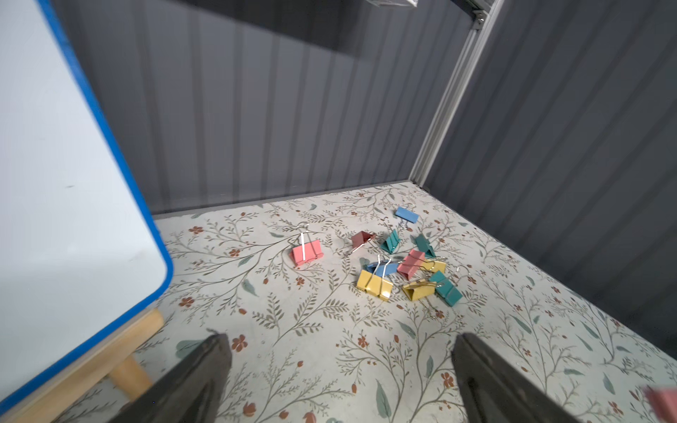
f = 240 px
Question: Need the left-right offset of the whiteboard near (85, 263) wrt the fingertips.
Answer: 16.0 cm left.

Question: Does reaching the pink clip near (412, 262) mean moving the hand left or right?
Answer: Right.

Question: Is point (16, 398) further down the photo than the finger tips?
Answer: Yes.

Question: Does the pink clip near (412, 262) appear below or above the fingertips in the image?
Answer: Above.

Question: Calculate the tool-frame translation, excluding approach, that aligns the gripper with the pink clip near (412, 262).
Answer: 12.5 cm right / 16.5 cm down.

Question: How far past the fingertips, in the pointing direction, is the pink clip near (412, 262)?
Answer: 25.8 cm.

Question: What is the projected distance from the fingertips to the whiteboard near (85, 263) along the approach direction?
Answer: 5.8 cm.

